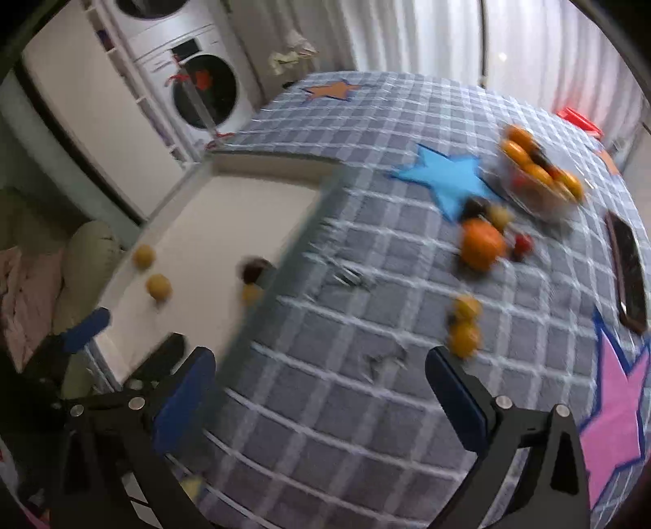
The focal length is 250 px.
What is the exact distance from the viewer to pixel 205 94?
3.362ft

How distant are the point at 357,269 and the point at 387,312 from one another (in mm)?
43

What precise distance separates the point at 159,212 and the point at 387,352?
301 mm

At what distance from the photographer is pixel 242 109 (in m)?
1.32

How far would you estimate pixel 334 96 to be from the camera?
1.250ft

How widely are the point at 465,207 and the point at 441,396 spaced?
17.0 centimetres

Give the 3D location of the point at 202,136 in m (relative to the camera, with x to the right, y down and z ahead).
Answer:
(-0.669, -0.813, 1.148)

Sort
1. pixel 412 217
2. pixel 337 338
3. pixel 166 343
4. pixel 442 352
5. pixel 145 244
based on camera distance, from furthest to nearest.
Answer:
pixel 145 244, pixel 412 217, pixel 337 338, pixel 166 343, pixel 442 352

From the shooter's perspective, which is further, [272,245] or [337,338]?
[272,245]

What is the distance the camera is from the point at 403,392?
0.15 metres

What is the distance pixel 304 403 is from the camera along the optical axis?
15.8 cm

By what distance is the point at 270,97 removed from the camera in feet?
5.28

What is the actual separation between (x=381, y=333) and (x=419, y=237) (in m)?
0.09

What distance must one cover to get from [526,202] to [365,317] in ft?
0.66

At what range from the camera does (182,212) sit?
293 mm

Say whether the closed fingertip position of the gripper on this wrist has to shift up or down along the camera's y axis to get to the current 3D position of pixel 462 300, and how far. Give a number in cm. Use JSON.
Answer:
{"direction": "up", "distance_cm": 2.1}

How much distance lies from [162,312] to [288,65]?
150.5 cm

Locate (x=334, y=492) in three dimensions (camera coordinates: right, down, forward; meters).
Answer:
(0.010, 0.144, 0.122)

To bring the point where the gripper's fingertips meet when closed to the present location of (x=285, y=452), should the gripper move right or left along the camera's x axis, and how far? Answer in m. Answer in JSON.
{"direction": "left", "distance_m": 0.024}

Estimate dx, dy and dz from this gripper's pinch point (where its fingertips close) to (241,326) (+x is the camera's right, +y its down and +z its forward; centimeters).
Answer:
(-5.3, -0.4, 3.1)

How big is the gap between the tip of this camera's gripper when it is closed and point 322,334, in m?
0.05

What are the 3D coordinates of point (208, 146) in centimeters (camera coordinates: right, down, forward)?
(-60.9, -72.5, 114.4)

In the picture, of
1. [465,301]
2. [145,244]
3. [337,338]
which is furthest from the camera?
[145,244]

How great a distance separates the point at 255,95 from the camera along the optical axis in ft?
5.13

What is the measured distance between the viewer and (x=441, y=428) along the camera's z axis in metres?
0.13

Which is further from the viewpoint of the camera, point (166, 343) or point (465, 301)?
point (465, 301)

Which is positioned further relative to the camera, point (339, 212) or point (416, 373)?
point (339, 212)
